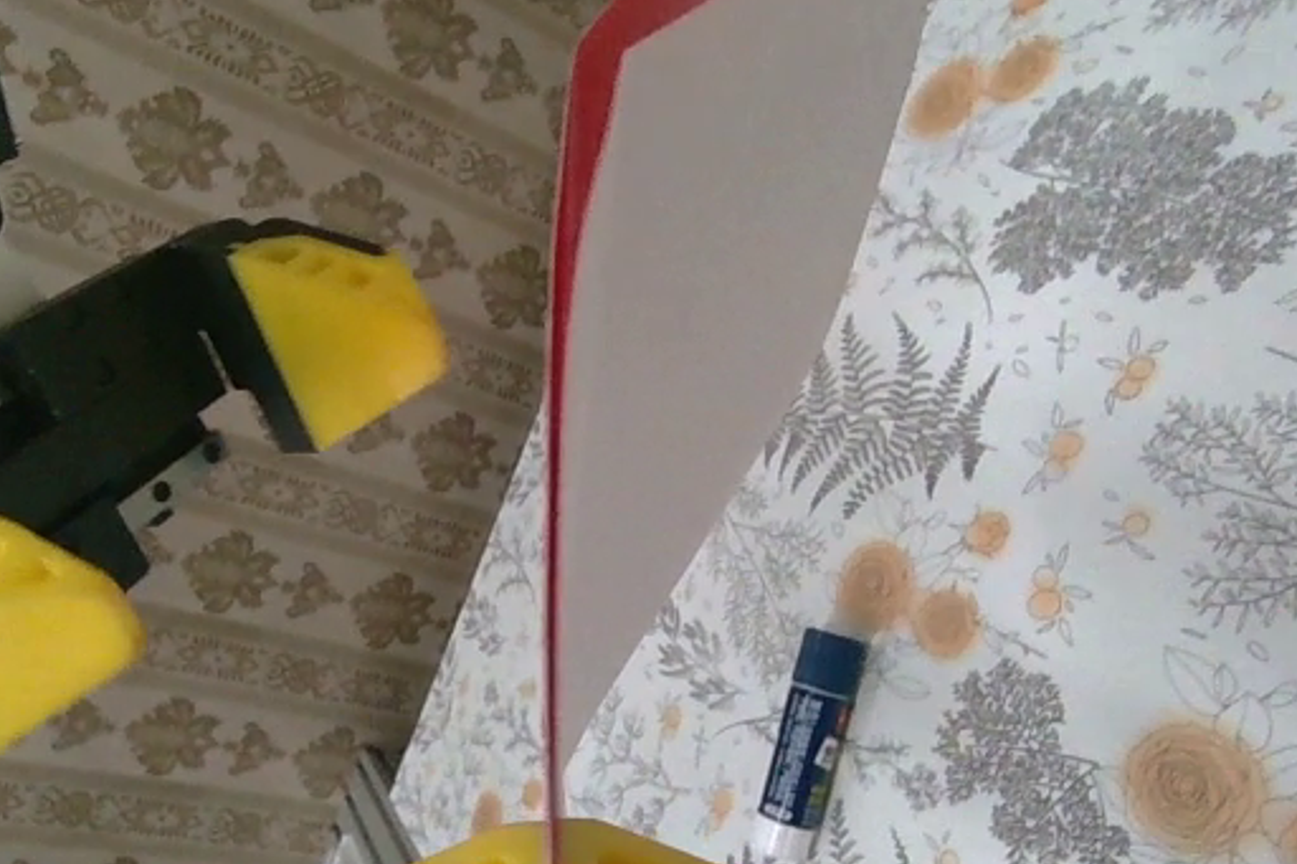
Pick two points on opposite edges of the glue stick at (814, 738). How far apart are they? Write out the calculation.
Physical size ≈ 2.9 cm
Endpoints: (779, 729), (845, 746)
Apparent size = sqrt((845 - 779)^2 + (746 - 729)^2) = 68 px
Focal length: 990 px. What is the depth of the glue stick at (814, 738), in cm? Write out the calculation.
Depth = focal length * physical size / apparent size = 990 * 2.9 / 68 = 42.2 cm
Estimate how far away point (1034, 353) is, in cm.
39.6
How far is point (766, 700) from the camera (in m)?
0.469
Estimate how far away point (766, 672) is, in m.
0.474
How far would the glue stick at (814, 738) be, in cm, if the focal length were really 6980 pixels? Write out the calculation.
Depth = focal length * physical size / apparent size = 6980 * 2.9 / 68 = 297.7 cm
